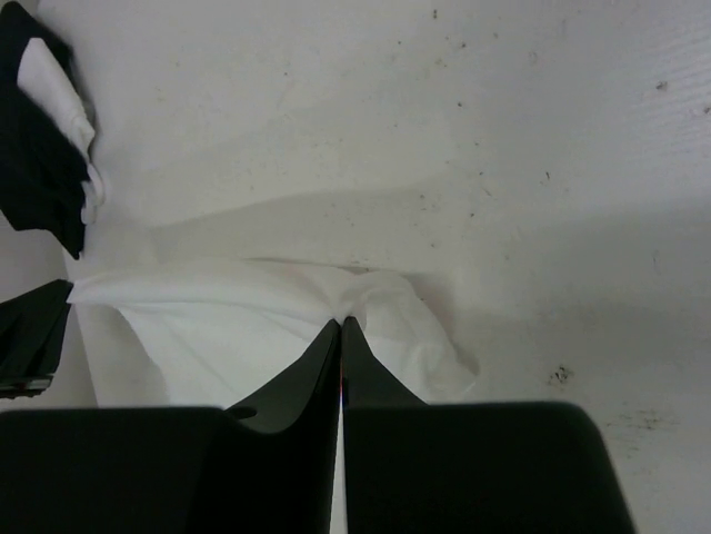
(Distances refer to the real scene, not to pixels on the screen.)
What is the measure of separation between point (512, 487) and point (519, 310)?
0.532 feet

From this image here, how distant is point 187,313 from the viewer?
338 millimetres

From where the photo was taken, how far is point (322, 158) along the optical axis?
0.24m

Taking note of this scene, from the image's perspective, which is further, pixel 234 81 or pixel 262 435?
pixel 234 81

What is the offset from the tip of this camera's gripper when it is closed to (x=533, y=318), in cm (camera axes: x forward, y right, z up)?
(2.9, 7.7, 0.0)

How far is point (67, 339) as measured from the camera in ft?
2.38

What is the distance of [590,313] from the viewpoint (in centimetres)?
16.3

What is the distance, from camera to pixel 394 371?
8.75 inches

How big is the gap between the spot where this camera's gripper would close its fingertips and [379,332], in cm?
7.6

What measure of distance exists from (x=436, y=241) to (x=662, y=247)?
8.8cm

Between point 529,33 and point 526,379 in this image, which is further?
point 526,379

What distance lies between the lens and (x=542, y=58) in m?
0.16

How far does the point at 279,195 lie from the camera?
0.28 meters

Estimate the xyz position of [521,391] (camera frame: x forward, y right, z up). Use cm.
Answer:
(18.7, 7.1, -5.2)

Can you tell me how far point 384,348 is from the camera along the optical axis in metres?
0.22

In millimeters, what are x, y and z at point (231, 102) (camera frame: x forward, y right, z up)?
(293, -85, 113)

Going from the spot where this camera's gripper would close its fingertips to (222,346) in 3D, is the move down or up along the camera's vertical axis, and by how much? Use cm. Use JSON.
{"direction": "down", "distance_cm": 3.9}

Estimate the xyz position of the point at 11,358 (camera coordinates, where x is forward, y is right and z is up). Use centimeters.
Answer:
(33.1, -26.5, -6.7)

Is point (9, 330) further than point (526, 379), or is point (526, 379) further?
point (9, 330)

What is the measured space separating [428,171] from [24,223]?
582 mm

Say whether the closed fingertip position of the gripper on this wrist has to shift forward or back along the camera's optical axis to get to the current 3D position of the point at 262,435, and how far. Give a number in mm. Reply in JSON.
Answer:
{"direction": "back", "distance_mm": 106}

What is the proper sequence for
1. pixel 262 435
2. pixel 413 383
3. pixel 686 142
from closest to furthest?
pixel 262 435 < pixel 686 142 < pixel 413 383

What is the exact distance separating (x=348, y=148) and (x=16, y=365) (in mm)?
312

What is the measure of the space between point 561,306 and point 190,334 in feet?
0.93

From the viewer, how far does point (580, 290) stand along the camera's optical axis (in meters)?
0.16

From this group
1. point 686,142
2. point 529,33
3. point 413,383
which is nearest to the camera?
point 686,142

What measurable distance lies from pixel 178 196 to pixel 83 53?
0.24m
